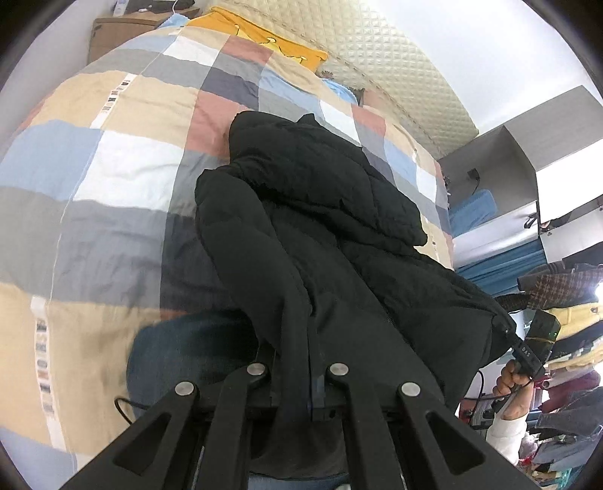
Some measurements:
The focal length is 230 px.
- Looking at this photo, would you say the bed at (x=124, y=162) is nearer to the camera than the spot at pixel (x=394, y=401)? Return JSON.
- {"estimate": false}
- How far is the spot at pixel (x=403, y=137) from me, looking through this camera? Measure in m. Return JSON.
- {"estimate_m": 0.962}
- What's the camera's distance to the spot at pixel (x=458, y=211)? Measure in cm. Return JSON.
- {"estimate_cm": 119.6}
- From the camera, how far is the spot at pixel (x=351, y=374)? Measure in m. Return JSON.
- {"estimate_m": 0.077}
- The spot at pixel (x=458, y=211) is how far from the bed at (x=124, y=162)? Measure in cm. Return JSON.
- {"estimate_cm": 161.3}
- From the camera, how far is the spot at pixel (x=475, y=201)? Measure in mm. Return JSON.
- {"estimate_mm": 1101}
